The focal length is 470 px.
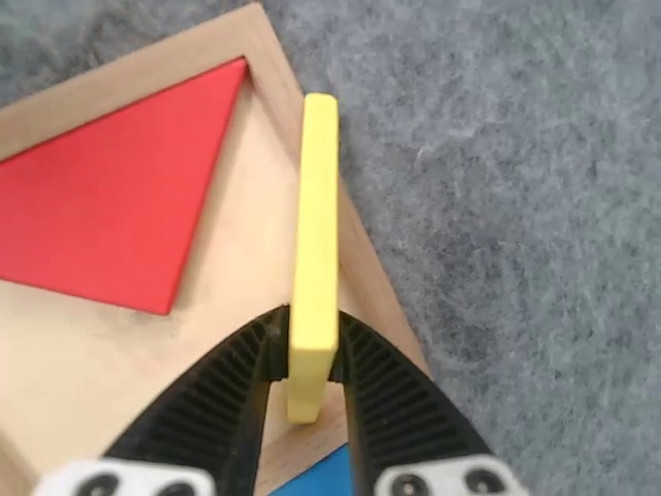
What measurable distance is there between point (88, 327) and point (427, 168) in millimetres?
110

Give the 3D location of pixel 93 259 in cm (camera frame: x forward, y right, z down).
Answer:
(11.9, -5.8, 0.4)

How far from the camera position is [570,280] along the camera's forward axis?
0.580 feet

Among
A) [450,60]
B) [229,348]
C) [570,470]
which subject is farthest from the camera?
[570,470]

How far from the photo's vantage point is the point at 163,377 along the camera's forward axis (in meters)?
0.14

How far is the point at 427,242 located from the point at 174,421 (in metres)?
0.10

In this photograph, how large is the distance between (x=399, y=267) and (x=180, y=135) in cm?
7.8

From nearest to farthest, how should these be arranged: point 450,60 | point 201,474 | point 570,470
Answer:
point 201,474 < point 450,60 < point 570,470

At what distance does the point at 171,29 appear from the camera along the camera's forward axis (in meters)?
0.12

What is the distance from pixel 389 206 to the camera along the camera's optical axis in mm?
149

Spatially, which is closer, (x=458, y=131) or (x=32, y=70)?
(x=32, y=70)

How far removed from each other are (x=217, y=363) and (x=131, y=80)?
7.3 centimetres

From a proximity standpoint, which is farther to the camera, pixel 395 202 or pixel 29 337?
pixel 395 202

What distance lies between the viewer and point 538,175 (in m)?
0.17

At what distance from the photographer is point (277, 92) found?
0.425 feet

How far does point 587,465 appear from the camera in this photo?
0.638 ft

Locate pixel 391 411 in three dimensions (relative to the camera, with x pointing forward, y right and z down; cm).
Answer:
(9.2, 1.3, 3.3)

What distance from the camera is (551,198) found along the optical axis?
0.554 feet

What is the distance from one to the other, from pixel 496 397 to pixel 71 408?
14.0 centimetres

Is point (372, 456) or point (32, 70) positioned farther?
point (32, 70)

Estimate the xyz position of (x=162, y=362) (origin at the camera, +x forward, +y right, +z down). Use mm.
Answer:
(134, -47, 34)

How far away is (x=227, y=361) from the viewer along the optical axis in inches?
3.99
